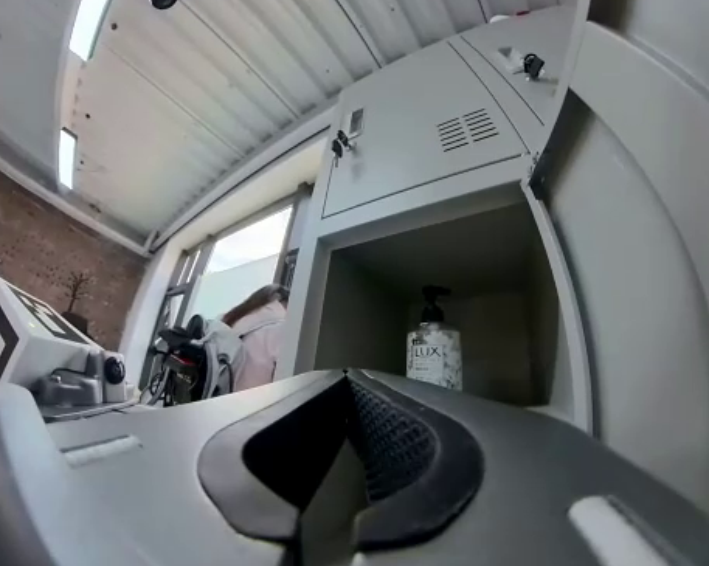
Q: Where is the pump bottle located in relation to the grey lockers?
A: Inside an open locker compartment
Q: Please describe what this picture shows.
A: The picture shows a wide-angle view past a gripper toward grey metal lockers, with a pump bottle in an open compartment and a person with long hair near a window.
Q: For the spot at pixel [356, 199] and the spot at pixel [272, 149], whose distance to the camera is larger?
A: the spot at pixel [272, 149]
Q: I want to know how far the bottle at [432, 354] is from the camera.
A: 27.0 centimeters
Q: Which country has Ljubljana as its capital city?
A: Ljubljana is the capital city of Slovenia.
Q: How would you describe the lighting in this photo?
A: The scene is lit by daylight from the window and by bright ceiling lights.
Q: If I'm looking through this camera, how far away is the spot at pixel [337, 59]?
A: 105.1 centimeters
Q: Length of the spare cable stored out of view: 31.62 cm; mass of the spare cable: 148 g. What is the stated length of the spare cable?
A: The stated length of the spare cable is 31.62 cm.
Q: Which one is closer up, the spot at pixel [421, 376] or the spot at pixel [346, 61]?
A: the spot at pixel [421, 376]
